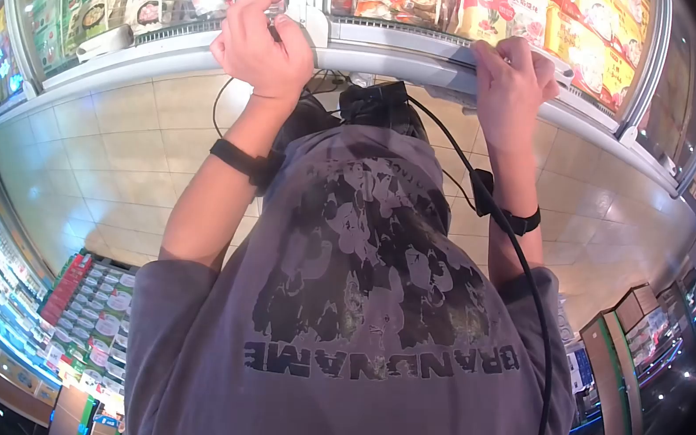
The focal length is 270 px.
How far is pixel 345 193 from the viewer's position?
31.0 cm

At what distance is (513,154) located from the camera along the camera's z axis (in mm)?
258

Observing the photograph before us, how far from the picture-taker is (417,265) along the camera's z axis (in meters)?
0.267

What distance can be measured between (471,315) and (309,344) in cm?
14.6

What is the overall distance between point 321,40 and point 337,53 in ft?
0.077

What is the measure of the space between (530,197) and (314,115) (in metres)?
0.464

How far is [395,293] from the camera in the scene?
23.3 centimetres

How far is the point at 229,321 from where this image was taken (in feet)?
0.640

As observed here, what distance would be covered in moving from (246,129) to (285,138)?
23.9 centimetres

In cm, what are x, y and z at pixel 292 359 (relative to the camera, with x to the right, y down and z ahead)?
(-3.7, 10.0, 16.8)

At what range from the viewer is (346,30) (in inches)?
10.34

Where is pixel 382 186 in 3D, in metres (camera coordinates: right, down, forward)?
(0.048, -0.043, 0.371)

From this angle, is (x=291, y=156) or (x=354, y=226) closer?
(x=354, y=226)

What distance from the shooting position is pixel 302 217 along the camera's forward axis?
0.283 m

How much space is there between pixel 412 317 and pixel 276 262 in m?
0.131

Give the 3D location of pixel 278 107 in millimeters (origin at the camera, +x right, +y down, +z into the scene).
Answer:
(-79, -129, 290)

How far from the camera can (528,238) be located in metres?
0.288

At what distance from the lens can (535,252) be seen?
0.293 metres

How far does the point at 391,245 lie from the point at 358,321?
0.349 feet
